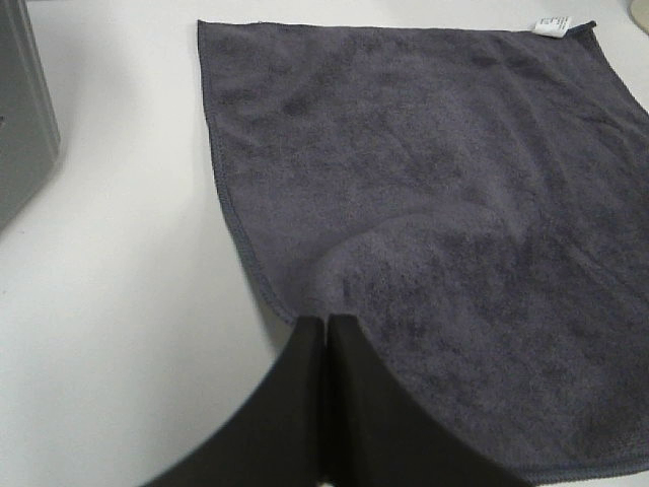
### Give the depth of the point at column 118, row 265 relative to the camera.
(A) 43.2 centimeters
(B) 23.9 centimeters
(B)

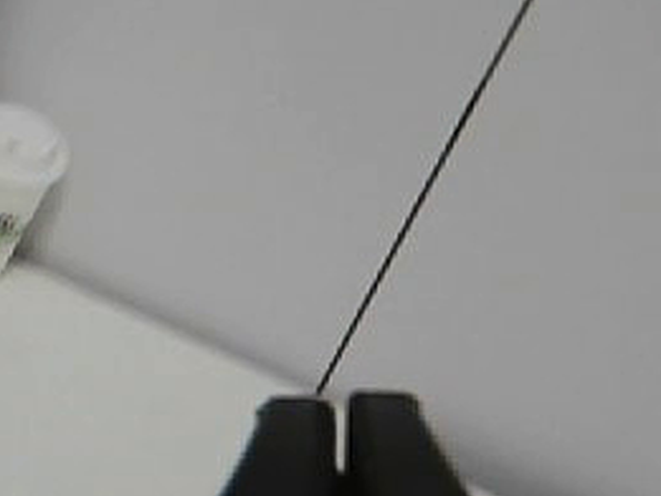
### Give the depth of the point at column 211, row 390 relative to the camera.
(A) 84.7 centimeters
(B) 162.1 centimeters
(A)

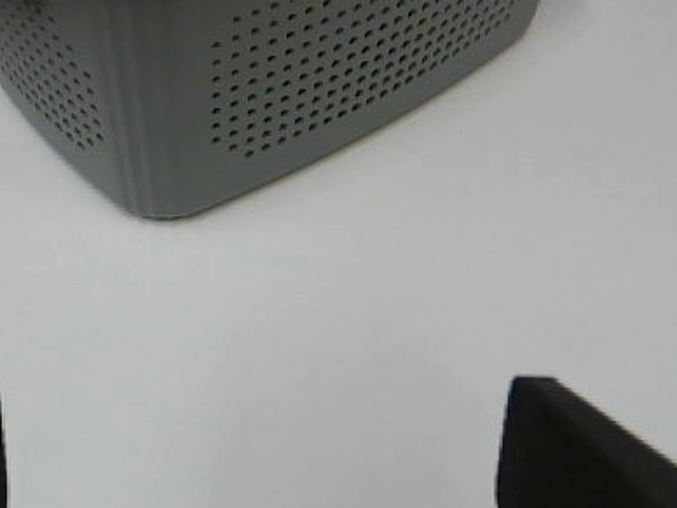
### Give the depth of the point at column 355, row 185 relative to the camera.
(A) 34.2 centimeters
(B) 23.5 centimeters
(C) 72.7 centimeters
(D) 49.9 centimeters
(D)

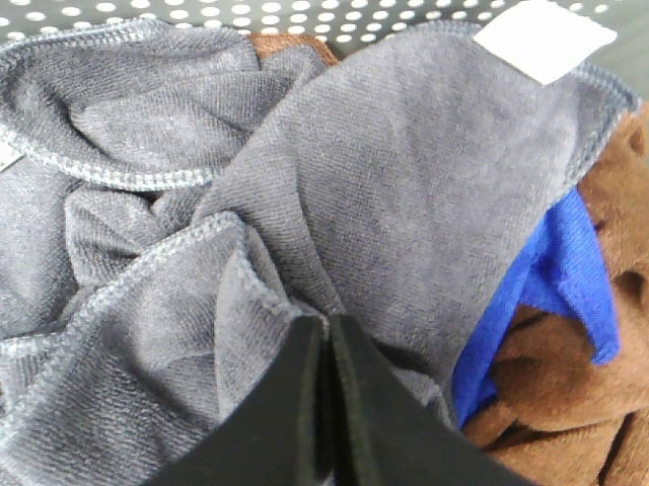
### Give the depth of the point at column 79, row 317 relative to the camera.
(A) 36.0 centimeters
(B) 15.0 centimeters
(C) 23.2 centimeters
(B)

